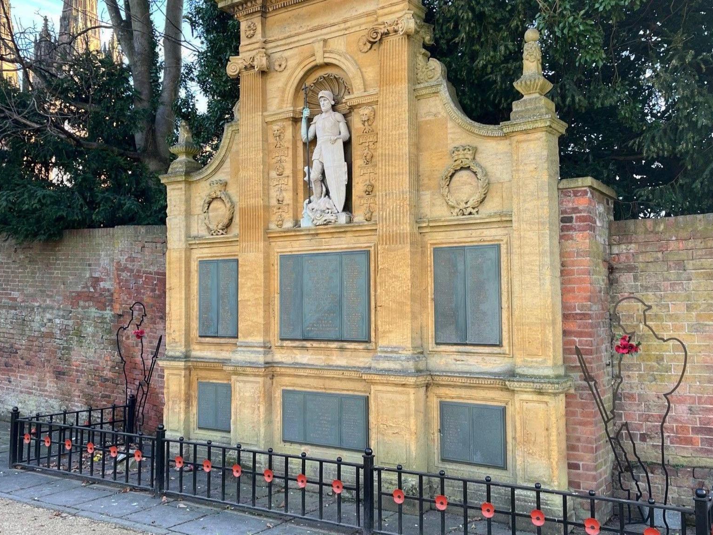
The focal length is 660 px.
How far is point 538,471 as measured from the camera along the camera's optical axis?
6.24 meters

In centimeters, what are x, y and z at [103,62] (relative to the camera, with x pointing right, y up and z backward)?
(-469, 380, -1225)

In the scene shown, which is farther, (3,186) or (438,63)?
(3,186)

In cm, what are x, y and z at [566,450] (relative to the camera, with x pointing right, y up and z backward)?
(200, -174, -637)

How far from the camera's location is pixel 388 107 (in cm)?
726

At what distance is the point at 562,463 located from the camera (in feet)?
20.5

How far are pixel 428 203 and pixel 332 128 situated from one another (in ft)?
4.90

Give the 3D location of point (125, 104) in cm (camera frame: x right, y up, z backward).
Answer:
(-433, 304, -1235)

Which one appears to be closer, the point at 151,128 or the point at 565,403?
the point at 565,403

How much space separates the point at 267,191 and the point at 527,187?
3.27 meters

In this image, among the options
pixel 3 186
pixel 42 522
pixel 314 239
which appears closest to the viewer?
pixel 42 522

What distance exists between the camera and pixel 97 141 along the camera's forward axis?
1236cm

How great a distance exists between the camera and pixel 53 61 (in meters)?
12.2

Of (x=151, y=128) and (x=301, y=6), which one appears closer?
(x=301, y=6)

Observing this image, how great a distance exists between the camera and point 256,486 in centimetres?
769

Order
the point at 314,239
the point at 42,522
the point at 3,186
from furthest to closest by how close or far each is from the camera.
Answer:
the point at 3,186 > the point at 314,239 > the point at 42,522

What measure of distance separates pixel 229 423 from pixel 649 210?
5.89m

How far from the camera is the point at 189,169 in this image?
8.95m

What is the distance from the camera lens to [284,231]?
26.2ft

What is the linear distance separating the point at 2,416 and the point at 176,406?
17.3 ft

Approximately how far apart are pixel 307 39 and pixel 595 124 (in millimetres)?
3837

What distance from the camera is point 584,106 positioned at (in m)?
7.70

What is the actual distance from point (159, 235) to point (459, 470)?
5.91 meters
